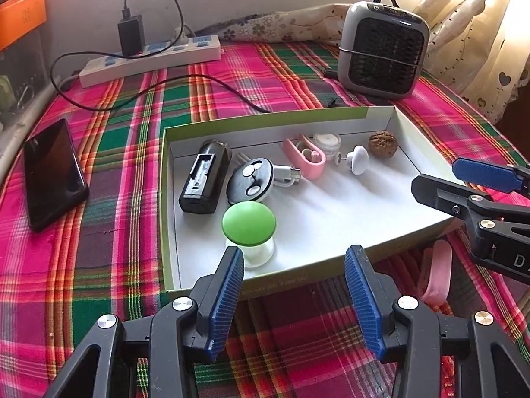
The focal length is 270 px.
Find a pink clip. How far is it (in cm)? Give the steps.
Position in the image: (309, 158)
Endpoints: (287, 138), (321, 172)
Size in the image = √((321 - 287)² + (172 - 138)²) = 48 px
Actual size ≈ 4.4 cm
Distance = focal length · actual size / size in the image = 270 · 4.4 / 48 = 24.8 cm
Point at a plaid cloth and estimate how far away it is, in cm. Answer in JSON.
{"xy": [297, 381], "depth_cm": 12.5}
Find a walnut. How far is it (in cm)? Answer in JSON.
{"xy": [383, 143], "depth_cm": 24.9}
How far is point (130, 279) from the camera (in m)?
0.153
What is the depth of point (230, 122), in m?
0.226
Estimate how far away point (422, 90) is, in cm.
41.8
